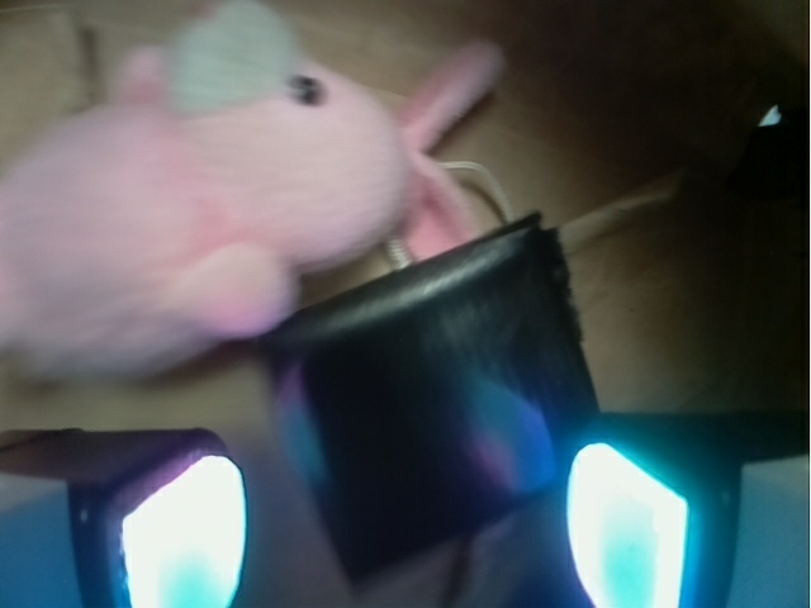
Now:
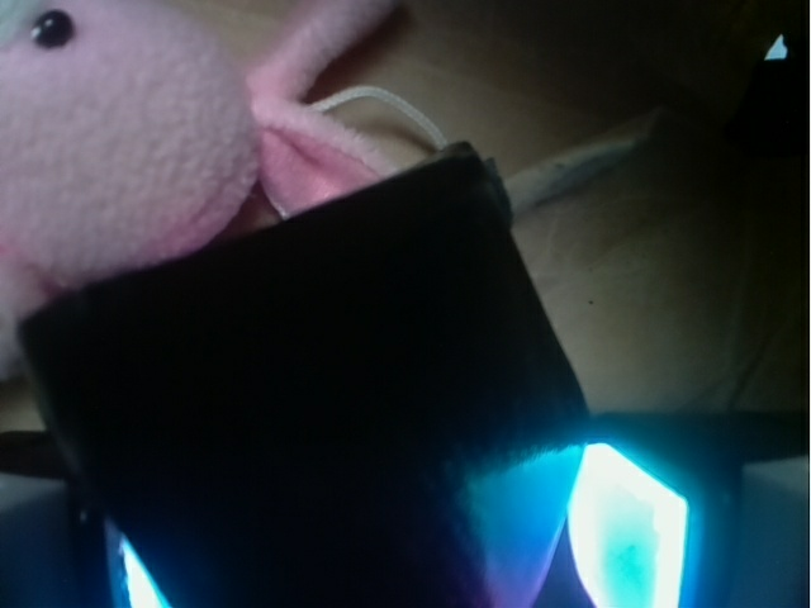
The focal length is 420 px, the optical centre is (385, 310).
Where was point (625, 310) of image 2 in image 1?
[657, 316]
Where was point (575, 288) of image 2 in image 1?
[621, 299]
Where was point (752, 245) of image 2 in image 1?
[750, 267]
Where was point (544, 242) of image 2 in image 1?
[597, 264]
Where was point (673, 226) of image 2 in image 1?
[691, 252]
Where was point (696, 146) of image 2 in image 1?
[707, 192]
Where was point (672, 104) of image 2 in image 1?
[688, 161]
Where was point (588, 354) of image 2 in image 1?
[631, 349]
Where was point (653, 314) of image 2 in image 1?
[678, 319]
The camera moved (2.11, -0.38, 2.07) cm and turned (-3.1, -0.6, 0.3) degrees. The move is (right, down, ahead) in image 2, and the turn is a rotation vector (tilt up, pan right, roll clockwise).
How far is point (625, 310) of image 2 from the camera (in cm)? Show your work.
In image 1: (657, 316)
Lens distortion: too large to triangulate
Depth by eye ≈ 7.0 cm
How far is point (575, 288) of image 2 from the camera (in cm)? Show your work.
In image 1: (621, 299)
Lens distortion: small
With the camera's turn undone = (621, 299) rotated by (3.1, 0.6, -0.3) degrees = (627, 275)
Shift in x = 627 − 575 = 52 px
Pixels from centre = 627 − 385 = 242 px
Depth = (focal length × move right − pixels from centre × move ahead) ÷ shift = (420 × 2.11 − 242 × 2.07) ÷ 52 = (886.2 − 500.94) ÷ 52 = 385.26 ÷ 52 = 7.4 cm
